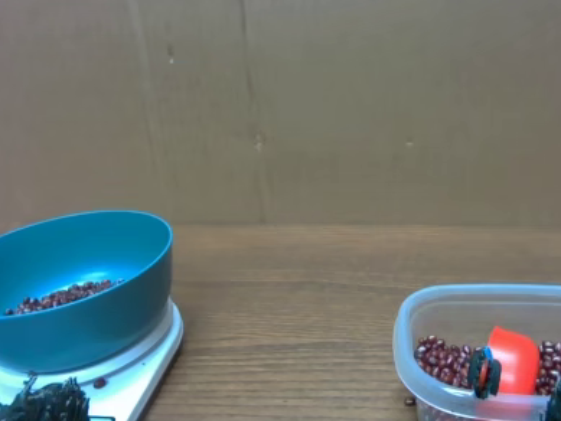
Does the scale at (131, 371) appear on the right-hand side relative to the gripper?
No.
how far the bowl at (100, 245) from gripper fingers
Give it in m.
0.396 m.
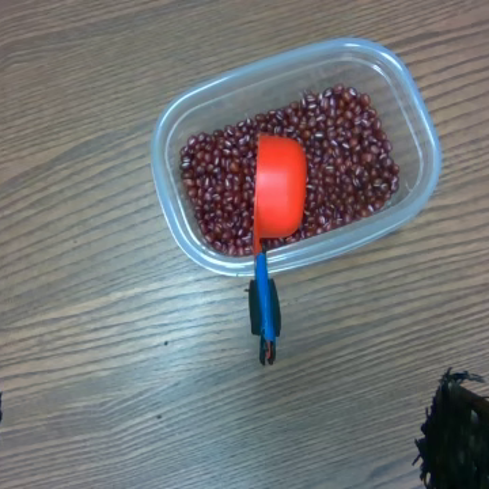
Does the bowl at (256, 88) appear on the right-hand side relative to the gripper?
Yes.
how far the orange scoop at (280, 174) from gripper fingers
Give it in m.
0.175 m.
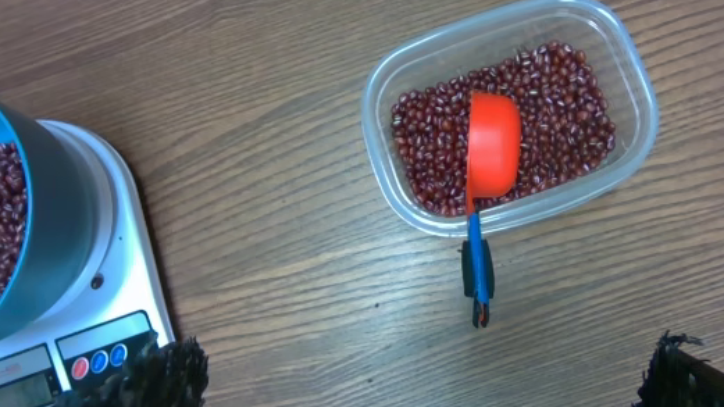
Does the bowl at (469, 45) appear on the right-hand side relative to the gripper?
Yes.
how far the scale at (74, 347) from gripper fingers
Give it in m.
0.329 m.
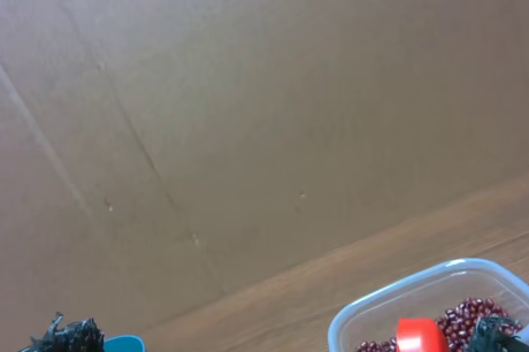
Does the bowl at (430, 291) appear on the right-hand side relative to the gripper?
Yes.
